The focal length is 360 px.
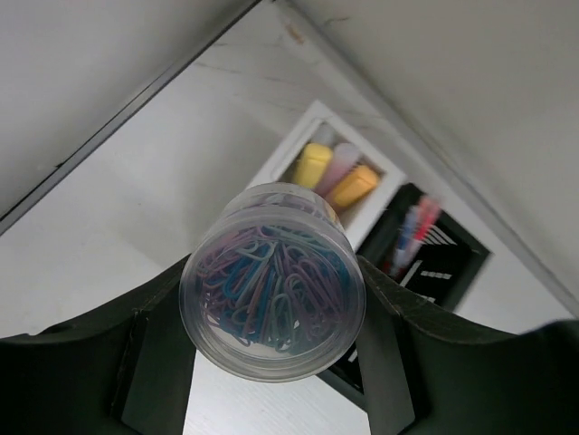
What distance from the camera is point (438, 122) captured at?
45.4 centimetres

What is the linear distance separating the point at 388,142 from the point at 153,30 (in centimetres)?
30.4

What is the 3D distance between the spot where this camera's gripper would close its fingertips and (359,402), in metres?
0.214

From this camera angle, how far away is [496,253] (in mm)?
483

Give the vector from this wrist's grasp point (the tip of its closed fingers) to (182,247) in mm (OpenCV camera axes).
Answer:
(-118, 12, 250)

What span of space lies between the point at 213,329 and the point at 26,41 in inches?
11.39

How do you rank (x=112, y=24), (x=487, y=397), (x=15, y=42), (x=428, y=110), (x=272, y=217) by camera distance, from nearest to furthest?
(x=487, y=397), (x=272, y=217), (x=15, y=42), (x=112, y=24), (x=428, y=110)

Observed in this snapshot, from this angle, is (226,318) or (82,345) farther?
(226,318)

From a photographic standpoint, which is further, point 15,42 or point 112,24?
point 112,24

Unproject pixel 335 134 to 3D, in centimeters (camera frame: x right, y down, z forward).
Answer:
(3.8, -7.8, 31.4)

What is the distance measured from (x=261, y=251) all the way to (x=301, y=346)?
36mm

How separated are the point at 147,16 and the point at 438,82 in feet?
1.053

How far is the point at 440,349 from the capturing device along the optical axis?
2.27 inches

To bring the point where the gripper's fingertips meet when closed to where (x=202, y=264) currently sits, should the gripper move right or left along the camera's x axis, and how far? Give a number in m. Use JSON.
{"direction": "left", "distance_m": 0.024}

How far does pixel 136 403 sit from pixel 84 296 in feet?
1.152

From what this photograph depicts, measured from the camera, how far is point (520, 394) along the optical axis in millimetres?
43

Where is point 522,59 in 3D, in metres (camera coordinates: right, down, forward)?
(0.206, -0.146, 0.313)

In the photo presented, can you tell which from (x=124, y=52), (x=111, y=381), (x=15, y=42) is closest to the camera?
(x=111, y=381)

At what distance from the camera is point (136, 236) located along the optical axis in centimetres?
39.0

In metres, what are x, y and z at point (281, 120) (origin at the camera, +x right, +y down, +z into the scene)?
(-0.013, -0.125, 0.432)

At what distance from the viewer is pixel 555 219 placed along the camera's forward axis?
0.434 metres

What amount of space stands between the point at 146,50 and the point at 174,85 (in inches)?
1.80

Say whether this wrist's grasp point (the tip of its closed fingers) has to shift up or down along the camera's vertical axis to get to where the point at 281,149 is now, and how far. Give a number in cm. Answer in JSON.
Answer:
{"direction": "up", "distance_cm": 7.7}

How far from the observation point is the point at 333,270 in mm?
117

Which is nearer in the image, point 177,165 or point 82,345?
point 82,345

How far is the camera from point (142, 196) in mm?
394

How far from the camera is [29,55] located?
0.280 m
